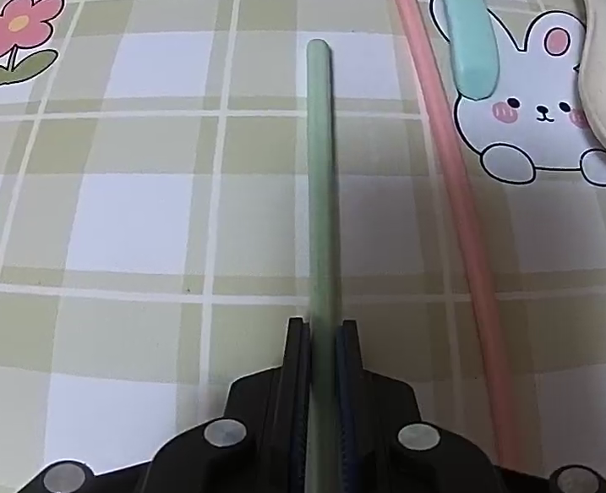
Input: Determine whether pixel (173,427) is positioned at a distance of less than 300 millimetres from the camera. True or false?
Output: True
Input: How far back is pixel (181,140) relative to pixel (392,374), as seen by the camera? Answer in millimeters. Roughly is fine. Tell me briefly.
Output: From the camera, pixel (181,140) is more distant than pixel (392,374) by 26 millimetres.
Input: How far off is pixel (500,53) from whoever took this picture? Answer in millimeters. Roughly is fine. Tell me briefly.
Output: The z-distance from the camera to pixel (500,53) is 179 millimetres.
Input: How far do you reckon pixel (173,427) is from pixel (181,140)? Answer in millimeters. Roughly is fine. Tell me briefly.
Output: The direct distance between pixel (173,427) and pixel (181,140) works out to 86 millimetres.
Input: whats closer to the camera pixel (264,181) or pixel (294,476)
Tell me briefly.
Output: Between pixel (264,181) and pixel (294,476), the lens is nearest to pixel (294,476).
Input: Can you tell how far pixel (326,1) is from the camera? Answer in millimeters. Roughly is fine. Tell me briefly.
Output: Pixel (326,1) sits 186 millimetres from the camera.
